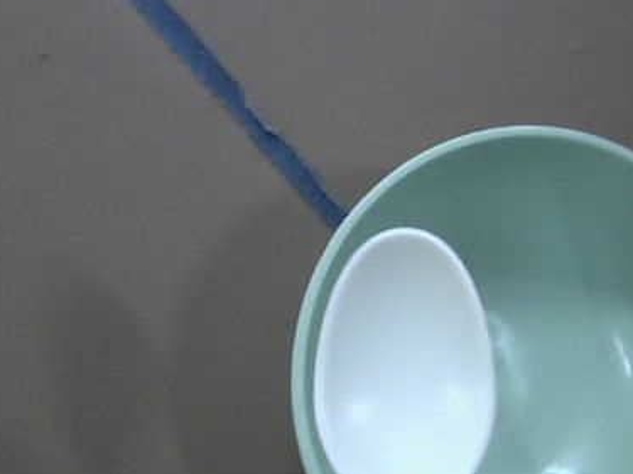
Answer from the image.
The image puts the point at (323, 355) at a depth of one hundred sixty-three millimetres.
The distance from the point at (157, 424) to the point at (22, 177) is eighty-nine millimetres.
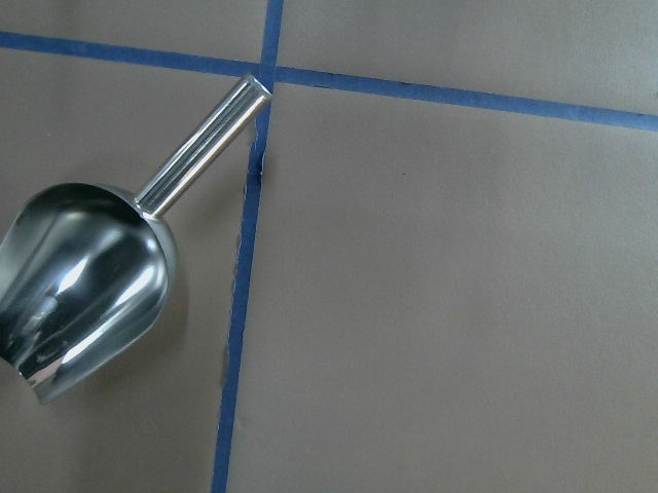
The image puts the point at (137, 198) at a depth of two hundred sixty-two millimetres.
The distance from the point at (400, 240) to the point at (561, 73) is one hundred fifty-three millimetres.
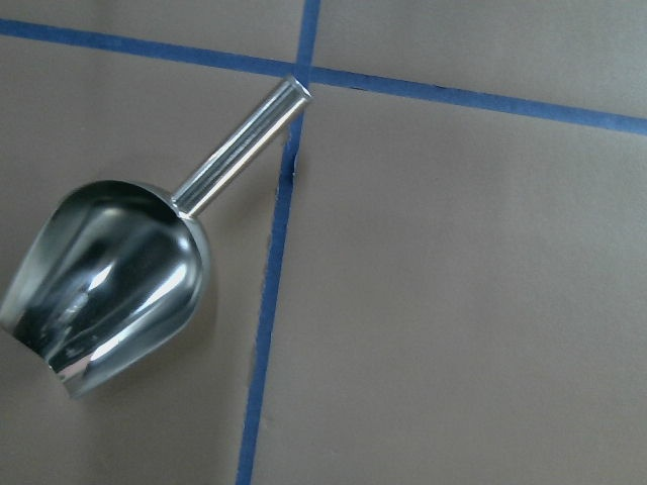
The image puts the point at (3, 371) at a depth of three hundred six millimetres.
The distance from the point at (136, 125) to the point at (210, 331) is one hundred forty-two millimetres.
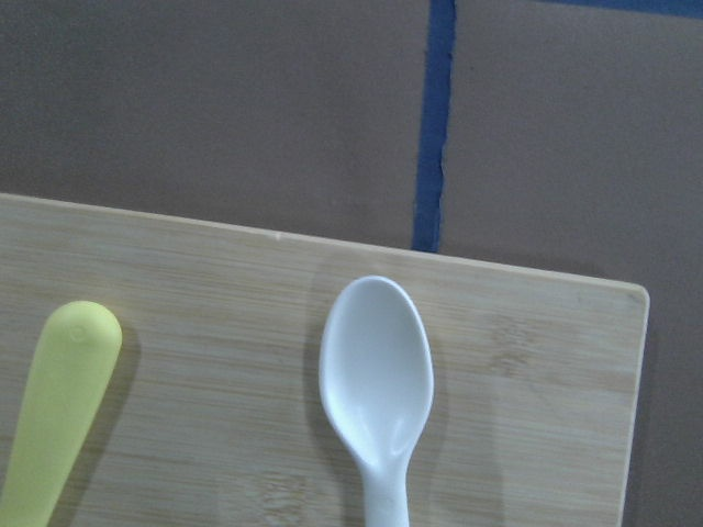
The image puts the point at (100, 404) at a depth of one hundred sixty-four millimetres.
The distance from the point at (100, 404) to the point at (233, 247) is sixty-six millimetres.
